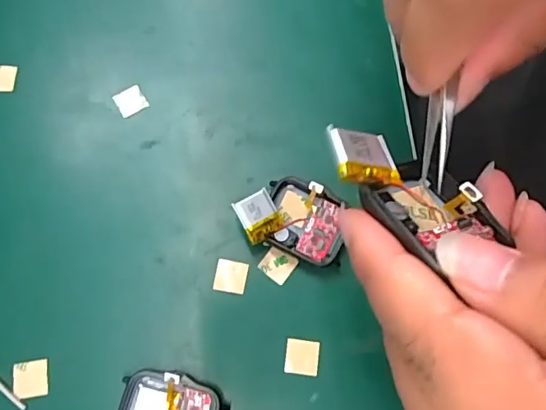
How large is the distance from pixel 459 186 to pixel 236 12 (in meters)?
0.195

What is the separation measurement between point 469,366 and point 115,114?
8.68 inches

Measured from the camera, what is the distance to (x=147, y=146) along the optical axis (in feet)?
0.867

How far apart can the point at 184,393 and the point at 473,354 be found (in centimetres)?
14.6

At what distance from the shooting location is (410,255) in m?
0.132

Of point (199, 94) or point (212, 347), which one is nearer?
point (212, 347)

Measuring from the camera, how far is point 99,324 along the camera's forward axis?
0.234m

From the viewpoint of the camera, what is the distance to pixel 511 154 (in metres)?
0.225

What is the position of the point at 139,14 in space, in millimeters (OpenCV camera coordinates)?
(-79, -113, 289)

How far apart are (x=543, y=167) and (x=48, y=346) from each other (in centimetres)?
23.8

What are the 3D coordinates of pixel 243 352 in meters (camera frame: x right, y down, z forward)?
(-0.014, 0.070, 0.235)

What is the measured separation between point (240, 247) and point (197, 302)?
3.5 centimetres

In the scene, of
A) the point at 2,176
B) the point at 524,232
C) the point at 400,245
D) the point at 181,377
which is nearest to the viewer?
the point at 400,245

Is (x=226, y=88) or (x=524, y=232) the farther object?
(x=226, y=88)

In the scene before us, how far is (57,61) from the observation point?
0.277 metres

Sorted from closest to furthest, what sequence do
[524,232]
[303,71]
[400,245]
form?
[400,245] < [524,232] < [303,71]

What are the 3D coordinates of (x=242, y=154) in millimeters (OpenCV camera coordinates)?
(-17, -28, 266)

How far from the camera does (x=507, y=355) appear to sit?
0.359ft

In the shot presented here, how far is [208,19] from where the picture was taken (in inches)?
11.51

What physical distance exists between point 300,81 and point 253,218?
9.5 centimetres

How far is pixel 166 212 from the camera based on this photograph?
9.93 inches

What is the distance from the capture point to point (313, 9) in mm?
301

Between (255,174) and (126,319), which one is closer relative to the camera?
(126,319)
